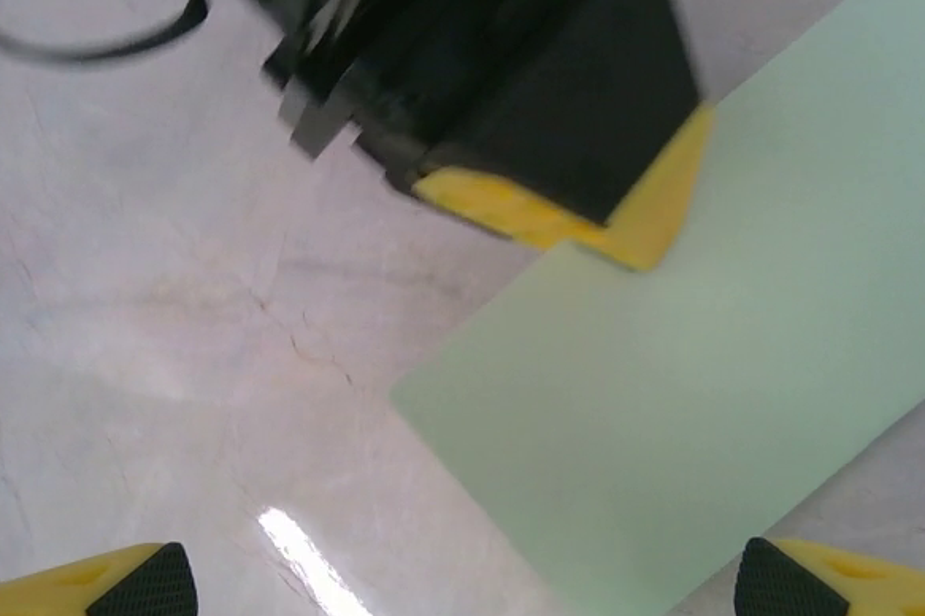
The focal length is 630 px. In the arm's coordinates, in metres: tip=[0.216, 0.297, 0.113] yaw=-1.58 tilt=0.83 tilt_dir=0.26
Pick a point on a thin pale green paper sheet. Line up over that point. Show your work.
Thin pale green paper sheet: pixel (654, 475)
Spot straight below the gripper: (546, 563)
Gap right in the picture ≈ 0.030 m
Gap up in the picture ≈ 0.022 m
Picture right, in the arm's axes = (cos(yaw), sin(yaw)) = (cos(-1.58), sin(-1.58)) = (-0.009, -1.000)
Picture up, in the arm's axes = (-sin(yaw), cos(yaw)) = (1.000, -0.009)
Move = gap right * picture right + gap up * picture up = 0.030 * (-0.009, -1.000) + 0.022 * (1.000, -0.009) = (0.022, -0.030) m
Target = tip + move = (0.216, 0.297) + (0.022, -0.030) = (0.238, 0.267) m
Length of the move = sqrt(0.022^2 + (-0.030)^2) = 0.037 m
Lined up before the move (within 0.02 m)? 0.037 >= 0.02, so no
